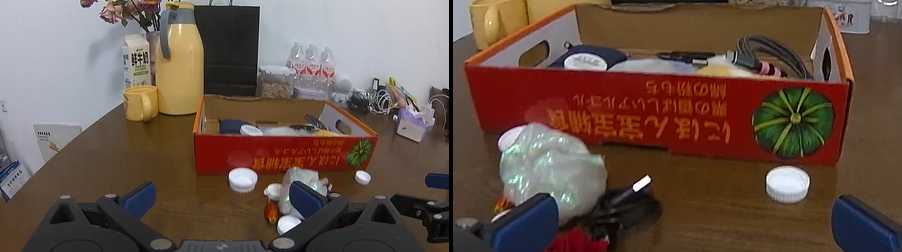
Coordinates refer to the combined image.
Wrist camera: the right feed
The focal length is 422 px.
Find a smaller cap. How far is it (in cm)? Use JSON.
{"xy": [788, 183], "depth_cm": 27.7}
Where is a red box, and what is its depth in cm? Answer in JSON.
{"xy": [661, 120], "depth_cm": 31.7}
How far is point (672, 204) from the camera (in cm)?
27.6
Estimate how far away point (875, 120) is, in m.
0.37
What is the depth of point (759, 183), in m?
0.29
